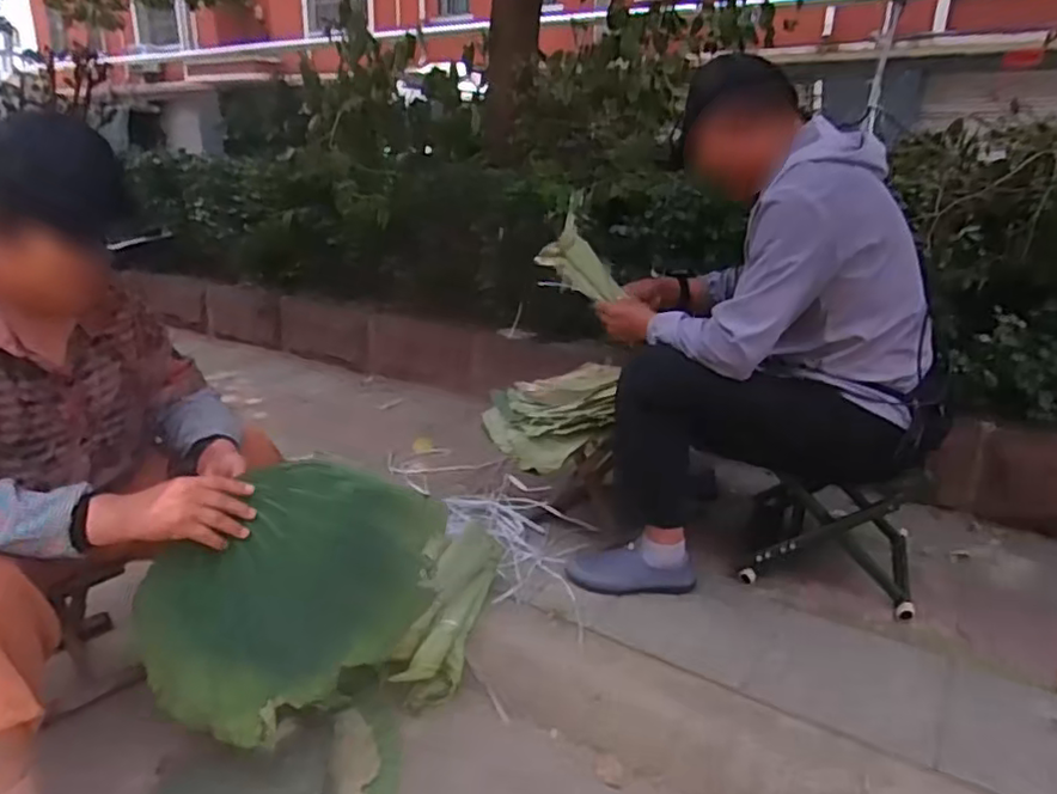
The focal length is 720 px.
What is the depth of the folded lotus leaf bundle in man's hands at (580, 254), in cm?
160.3
